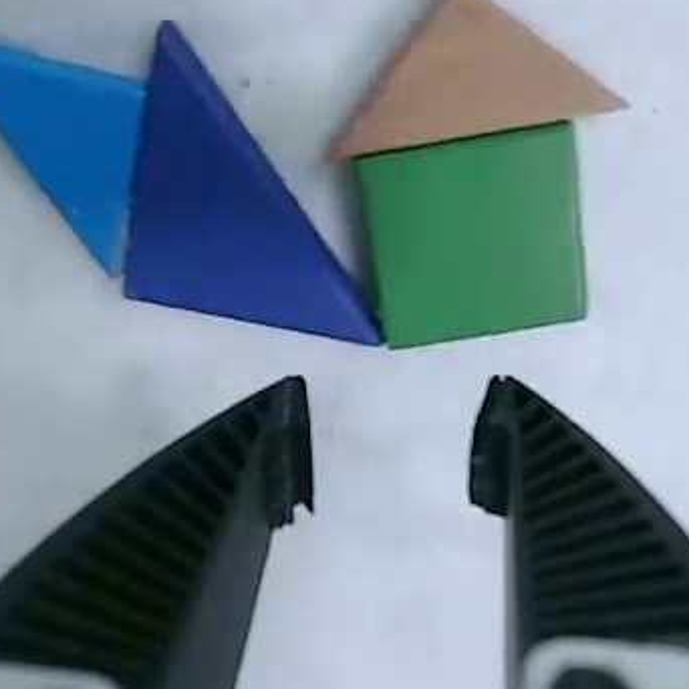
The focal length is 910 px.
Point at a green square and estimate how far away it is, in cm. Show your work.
Pixel: (476, 216)
Edge pixels: (372, 253), (579, 219)
Apparent size = sqrt((579 - 372)^2 + (253 - 219)^2) = 210 px
Actual size ≈ 3.4 cm
Distance = focal length * actual size / apparent size = 910 * 3.4 / 210 = 14.7 cm
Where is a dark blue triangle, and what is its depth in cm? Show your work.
Pixel: (224, 242)
Edge pixels: (125, 285), (279, 178)
Apparent size = sqrt((279 - 125)^2 + (285 - 178)^2) = 188 px
Actual size ≈ 3.3 cm
Distance = focal length * actual size / apparent size = 910 * 3.3 / 188 = 16.0 cm
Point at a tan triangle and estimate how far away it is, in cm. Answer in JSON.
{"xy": [476, 75], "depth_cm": 14.0}
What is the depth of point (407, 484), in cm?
17.8
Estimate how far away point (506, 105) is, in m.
0.142
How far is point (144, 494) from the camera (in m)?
0.104
